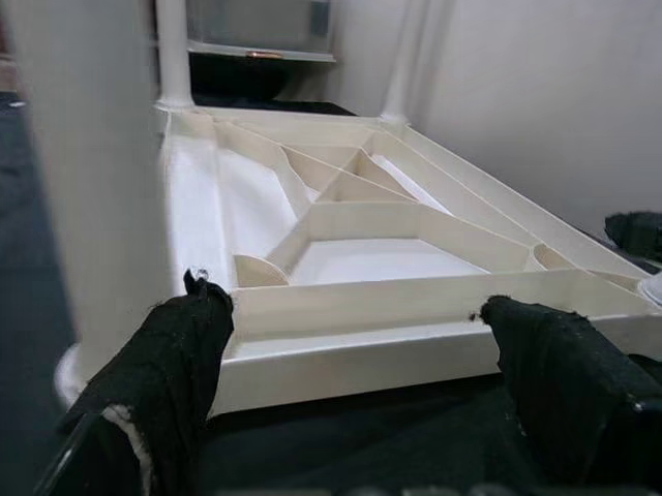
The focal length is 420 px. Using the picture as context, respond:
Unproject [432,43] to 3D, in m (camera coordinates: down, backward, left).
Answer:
(-0.307, -0.626, -0.147)

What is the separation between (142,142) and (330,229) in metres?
0.204

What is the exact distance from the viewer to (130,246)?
0.423 ft

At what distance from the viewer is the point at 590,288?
23.3cm

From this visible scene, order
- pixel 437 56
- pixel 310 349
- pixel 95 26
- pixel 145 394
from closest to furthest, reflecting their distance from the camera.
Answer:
pixel 145 394 → pixel 95 26 → pixel 310 349 → pixel 437 56

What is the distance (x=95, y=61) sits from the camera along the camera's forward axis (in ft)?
0.345

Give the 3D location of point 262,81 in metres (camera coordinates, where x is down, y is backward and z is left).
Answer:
(-0.323, -0.806, 0.138)

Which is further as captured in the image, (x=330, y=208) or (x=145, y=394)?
(x=330, y=208)

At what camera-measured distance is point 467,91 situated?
0.587 metres

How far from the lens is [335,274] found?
0.914 ft

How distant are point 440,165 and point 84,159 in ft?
1.371

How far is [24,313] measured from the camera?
222mm

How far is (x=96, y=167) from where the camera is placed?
116 millimetres

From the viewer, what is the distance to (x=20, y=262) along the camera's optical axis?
0.267m

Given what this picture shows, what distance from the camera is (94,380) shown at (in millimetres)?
63

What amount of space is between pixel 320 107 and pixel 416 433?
2.451 feet

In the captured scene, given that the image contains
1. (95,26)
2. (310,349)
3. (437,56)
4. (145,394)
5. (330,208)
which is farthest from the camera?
(437,56)

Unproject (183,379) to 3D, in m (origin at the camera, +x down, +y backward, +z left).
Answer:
(0.023, -0.074, 0.026)

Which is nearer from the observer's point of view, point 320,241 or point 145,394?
point 145,394

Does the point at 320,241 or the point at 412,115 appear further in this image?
the point at 412,115

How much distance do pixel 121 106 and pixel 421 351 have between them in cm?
14.2

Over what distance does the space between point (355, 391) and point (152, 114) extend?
5.13 inches

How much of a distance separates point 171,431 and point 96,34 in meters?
0.095
